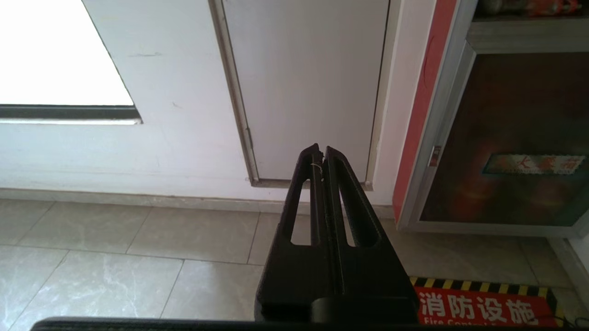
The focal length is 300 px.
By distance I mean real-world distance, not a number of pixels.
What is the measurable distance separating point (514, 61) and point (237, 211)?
1.28 meters

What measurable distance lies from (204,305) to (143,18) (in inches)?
42.68

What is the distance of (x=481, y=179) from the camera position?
3.311ft

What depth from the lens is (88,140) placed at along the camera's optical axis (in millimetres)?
1375

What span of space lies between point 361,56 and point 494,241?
40.28 inches

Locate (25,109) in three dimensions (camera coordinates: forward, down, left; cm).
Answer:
(137.4, -26.7, 126.0)

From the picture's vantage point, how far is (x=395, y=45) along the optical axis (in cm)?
93.6

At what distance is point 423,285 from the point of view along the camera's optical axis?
4.022 feet

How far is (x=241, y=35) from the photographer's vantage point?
3.242ft

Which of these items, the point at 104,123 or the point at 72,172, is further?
the point at 72,172

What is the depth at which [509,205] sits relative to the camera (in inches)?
42.63

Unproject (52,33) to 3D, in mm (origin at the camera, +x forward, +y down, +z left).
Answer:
(1111, -499, 914)

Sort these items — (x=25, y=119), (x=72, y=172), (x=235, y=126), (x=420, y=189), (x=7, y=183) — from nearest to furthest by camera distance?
(x=420, y=189), (x=235, y=126), (x=25, y=119), (x=72, y=172), (x=7, y=183)

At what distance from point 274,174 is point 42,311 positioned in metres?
1.14

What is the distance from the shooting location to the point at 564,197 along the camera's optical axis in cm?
102.4

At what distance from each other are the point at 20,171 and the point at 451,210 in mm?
2132

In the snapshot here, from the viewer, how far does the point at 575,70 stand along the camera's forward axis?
73.4 cm

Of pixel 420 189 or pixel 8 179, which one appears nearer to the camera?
pixel 420 189

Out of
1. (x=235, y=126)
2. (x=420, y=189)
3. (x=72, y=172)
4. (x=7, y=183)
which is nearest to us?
(x=420, y=189)

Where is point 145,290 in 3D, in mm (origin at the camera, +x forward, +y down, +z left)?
(1284, 536, 656)

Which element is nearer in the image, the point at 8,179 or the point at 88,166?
the point at 88,166

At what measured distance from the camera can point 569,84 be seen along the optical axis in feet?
2.49

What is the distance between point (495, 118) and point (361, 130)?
0.46 m
